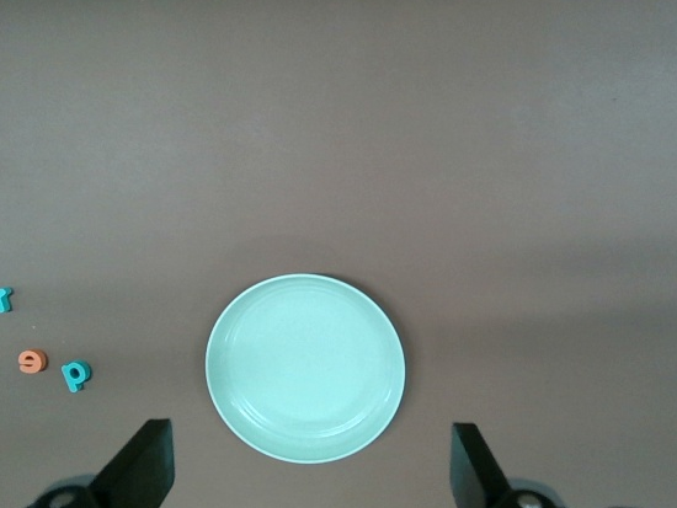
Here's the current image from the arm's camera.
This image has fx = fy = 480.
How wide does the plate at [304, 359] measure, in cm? 19.9
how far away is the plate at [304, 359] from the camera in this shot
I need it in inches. 19.2
